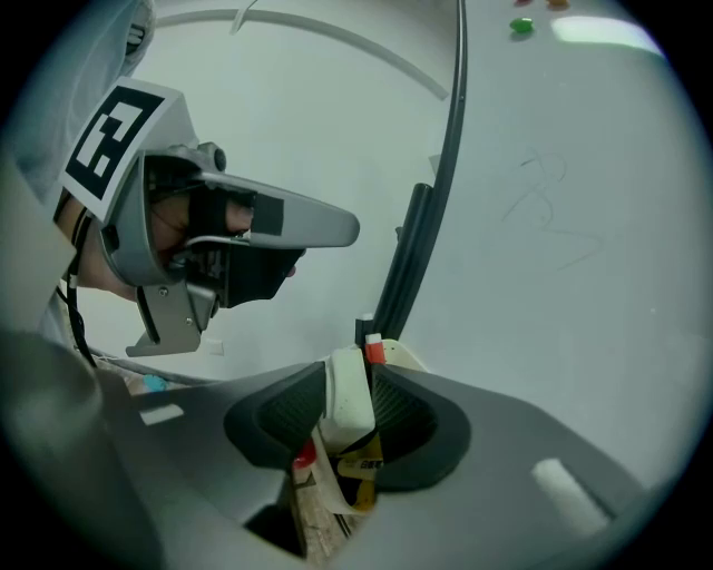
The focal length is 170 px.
The z-distance from the camera to pixel (449,266) is 13.5 cm.
Seen from the camera, the red marker cap seen at (375,352) lies at a depth of 13.1 cm.
The range from the camera to pixel (331,244) is 11.1 cm.
